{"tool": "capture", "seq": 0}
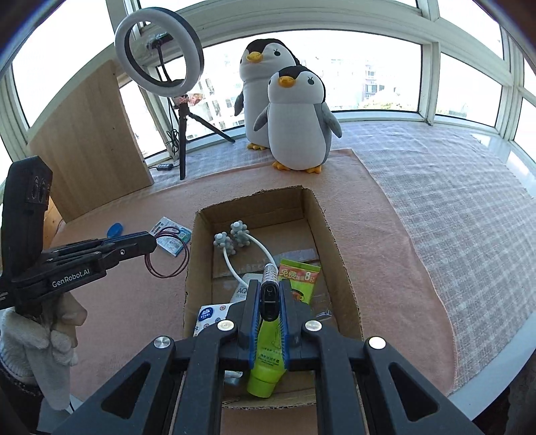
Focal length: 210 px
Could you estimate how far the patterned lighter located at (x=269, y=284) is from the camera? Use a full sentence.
Relative to the camera, the patterned lighter located at (x=269, y=284) sits at a depth of 0.115 m.

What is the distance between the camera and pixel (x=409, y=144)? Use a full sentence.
The distance from the camera to pixel (x=409, y=144) is 0.433 m.

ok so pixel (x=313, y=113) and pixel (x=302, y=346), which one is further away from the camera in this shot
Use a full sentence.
Of pixel (x=313, y=113) and pixel (x=302, y=346), the camera is farther from pixel (x=313, y=113).

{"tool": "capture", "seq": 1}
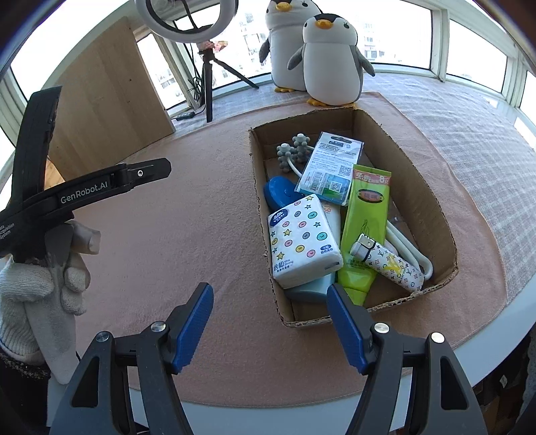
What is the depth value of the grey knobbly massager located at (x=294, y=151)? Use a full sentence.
The distance between the lens and the grey knobbly massager located at (x=294, y=151) is 0.254 m.

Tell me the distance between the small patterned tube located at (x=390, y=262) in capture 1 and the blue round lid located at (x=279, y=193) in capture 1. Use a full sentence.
The distance separating the small patterned tube located at (x=390, y=262) in capture 1 and the blue round lid located at (x=279, y=193) in capture 1 is roughly 0.128 m.

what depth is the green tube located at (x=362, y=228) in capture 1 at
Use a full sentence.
Seen from the camera, the green tube located at (x=362, y=228) in capture 1 lies at a depth of 0.186 m.

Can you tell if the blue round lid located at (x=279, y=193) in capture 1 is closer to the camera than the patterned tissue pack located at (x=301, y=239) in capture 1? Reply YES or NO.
NO

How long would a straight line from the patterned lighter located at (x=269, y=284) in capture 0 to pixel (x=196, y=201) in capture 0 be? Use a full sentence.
Between the patterned lighter located at (x=269, y=284) in capture 0 and pixel (x=196, y=201) in capture 0, the distance is 0.352 m.

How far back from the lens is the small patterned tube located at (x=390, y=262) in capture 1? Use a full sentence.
The range from the camera to the small patterned tube located at (x=390, y=262) in capture 1 is 0.159 m.

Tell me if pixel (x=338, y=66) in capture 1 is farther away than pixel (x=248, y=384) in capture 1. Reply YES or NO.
YES

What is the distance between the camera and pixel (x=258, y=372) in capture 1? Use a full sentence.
The distance from the camera to pixel (x=258, y=372) in capture 1 is 0.175 m.

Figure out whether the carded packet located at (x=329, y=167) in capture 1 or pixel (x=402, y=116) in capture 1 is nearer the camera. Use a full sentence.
Of pixel (x=402, y=116) in capture 1 and the carded packet located at (x=329, y=167) in capture 1, the shallower in depth is the carded packet located at (x=329, y=167) in capture 1.

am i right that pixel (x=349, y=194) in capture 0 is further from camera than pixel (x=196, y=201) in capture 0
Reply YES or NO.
NO

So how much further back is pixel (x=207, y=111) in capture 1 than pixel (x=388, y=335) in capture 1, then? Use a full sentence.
The range offset of pixel (x=207, y=111) in capture 1 beyond pixel (x=388, y=335) in capture 1 is 0.369 m.

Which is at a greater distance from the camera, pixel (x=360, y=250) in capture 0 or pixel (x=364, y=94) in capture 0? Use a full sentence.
Of pixel (x=360, y=250) in capture 0 and pixel (x=364, y=94) in capture 0, the more distant from the viewpoint is pixel (x=364, y=94) in capture 0.

